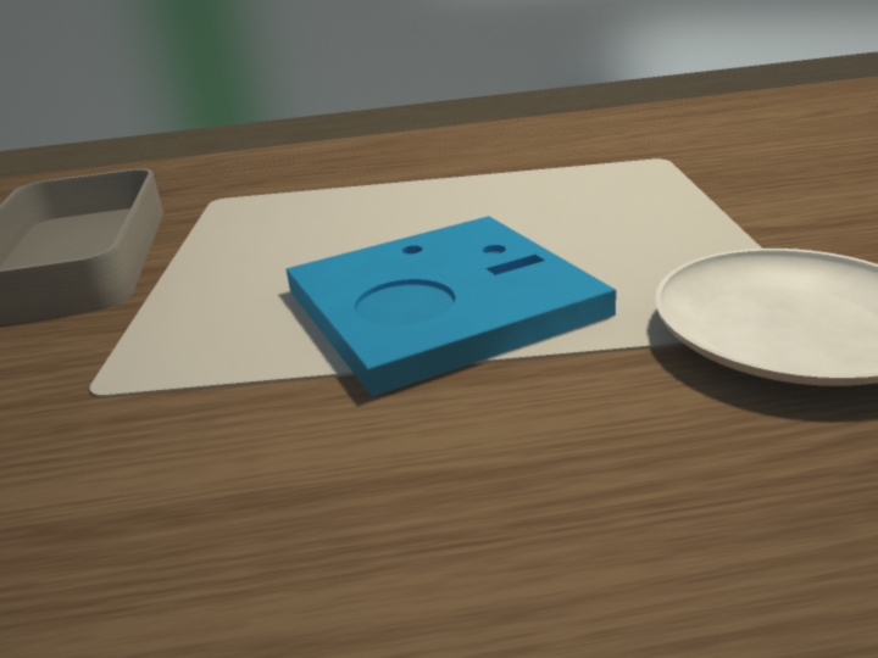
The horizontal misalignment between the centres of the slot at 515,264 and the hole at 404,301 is 7.2 cm.
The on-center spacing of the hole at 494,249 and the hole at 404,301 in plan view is 7.9 cm.
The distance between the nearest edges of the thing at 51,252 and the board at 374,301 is 10.5 cm.
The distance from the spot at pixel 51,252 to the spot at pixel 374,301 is 28.3 cm.
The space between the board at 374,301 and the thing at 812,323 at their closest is 2.0 cm.
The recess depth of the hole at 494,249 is 0.4 cm.
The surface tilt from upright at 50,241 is 90°.
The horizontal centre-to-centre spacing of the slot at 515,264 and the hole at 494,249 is 2.6 cm.
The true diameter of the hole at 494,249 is 1.4 cm.
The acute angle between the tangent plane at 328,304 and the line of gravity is 90°.
